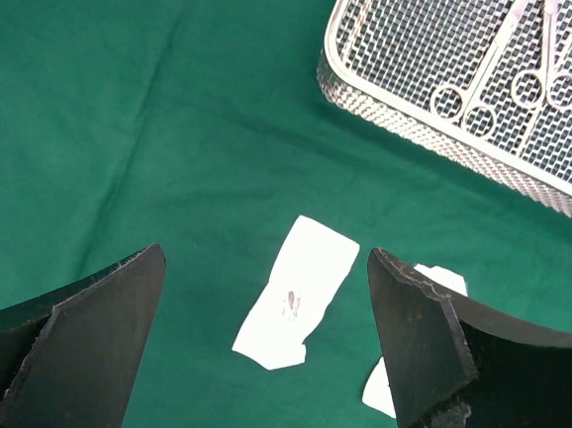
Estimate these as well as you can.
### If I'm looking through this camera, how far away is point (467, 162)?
27.1 cm

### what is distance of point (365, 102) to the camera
24.0 cm

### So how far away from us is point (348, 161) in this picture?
28.7 cm

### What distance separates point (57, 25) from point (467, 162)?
30.7 cm

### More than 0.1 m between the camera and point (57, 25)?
Yes

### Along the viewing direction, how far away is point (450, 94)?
28.6 cm

